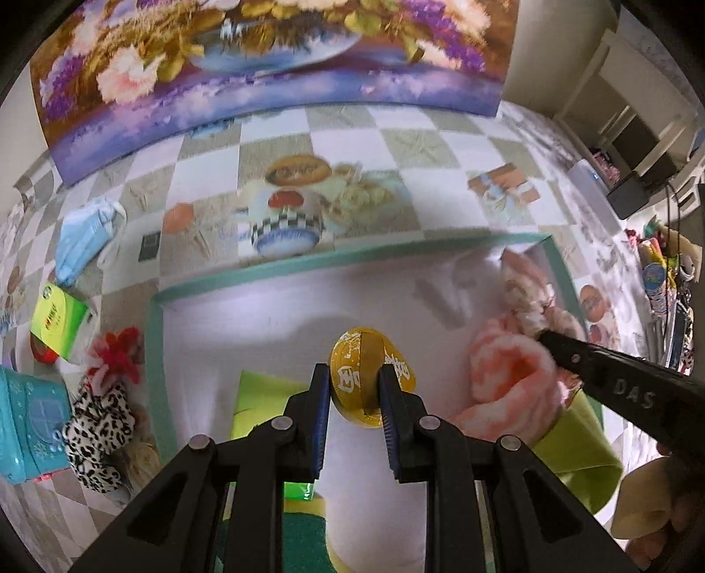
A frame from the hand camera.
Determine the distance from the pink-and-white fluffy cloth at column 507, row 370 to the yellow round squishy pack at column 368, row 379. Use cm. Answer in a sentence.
The distance of the pink-and-white fluffy cloth at column 507, row 370 from the yellow round squishy pack at column 368, row 379 is about 7.5 cm.
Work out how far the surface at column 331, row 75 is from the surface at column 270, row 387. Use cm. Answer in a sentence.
The Euclidean distance from the surface at column 331, row 75 to the surface at column 270, row 387 measures 28.8 cm.
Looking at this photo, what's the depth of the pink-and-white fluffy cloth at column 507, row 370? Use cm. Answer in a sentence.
Seen from the camera, the pink-and-white fluffy cloth at column 507, row 370 lies at a depth of 12.3 cm.
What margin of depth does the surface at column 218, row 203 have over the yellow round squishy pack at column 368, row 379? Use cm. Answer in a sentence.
The offset in depth of the surface at column 218, row 203 relative to the yellow round squishy pack at column 368, row 379 is 6.6 cm.
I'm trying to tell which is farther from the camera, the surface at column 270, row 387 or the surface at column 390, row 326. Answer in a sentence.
Comparing the surface at column 270, row 387 with the surface at column 390, row 326, the object at greater depth is the surface at column 390, row 326.
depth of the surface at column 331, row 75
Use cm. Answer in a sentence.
In camera coordinates, the surface at column 331, row 75 has a depth of 20.5 cm.
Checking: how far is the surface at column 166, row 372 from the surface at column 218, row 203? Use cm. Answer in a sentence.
A string stretched from the surface at column 166, row 372 to the surface at column 218, row 203 would measure 13.1 cm.
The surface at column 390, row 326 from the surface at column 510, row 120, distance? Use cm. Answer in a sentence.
The estimated distance from the surface at column 510, row 120 to the surface at column 390, row 326 is 37.1 cm.
